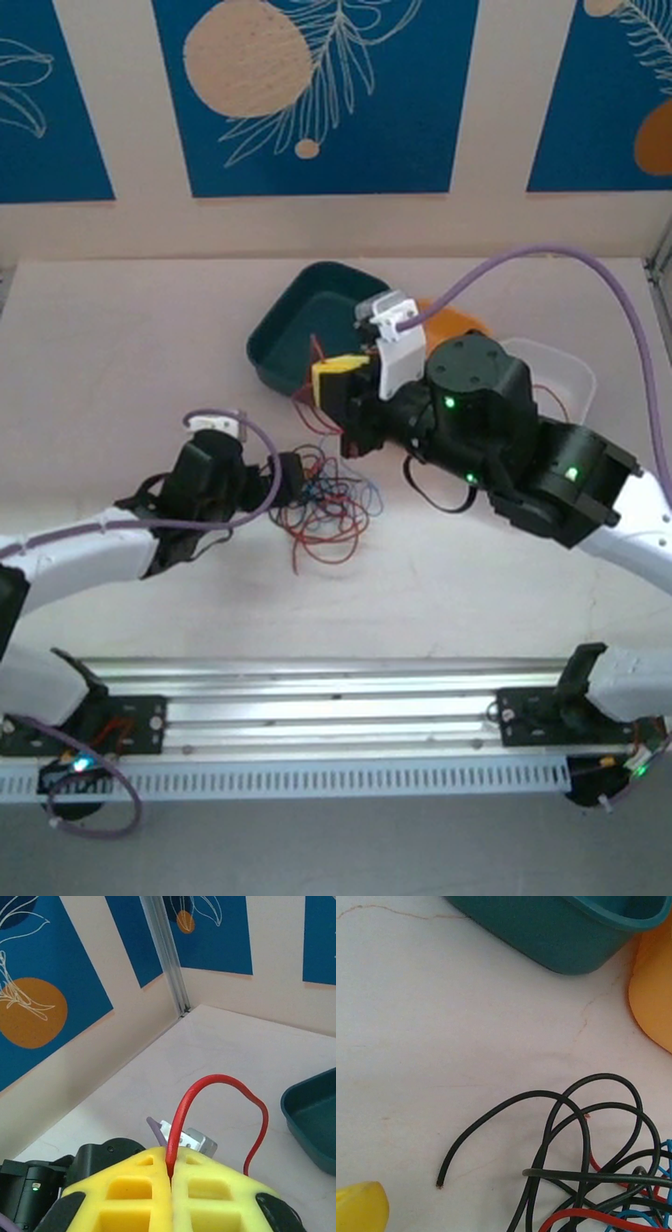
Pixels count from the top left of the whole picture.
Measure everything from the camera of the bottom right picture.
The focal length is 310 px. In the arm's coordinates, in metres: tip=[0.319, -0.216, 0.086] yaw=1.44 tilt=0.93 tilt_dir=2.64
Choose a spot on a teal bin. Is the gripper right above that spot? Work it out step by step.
Teal bin: pixel (573, 927)
Going straight down, the gripper lands at: (479, 1202)
Gap right in the image ≈ 0.032 m
Gap up in the image ≈ 0.146 m
Image right, in the arm's axes = (cos(yaw), sin(yaw)) = (cos(1.44), sin(1.44)) = (0.130, 0.991)
Image up, in the arm's axes = (-sin(yaw), cos(yaw)) = (-0.991, 0.130)
Move = gap right × image right + gap up × image up = 0.032 × (0.130, 0.991) + 0.146 × (-0.991, 0.130) = (-0.141, 0.051) m
Target = tip + move = (0.319, -0.216) + (-0.141, 0.051) = (0.178, -0.165) m
Length of the move = √((-0.141)² + 0.051²) = 0.150 m
Lined up (within 0.02 m)? 0.150 ≥ 0.02, so no
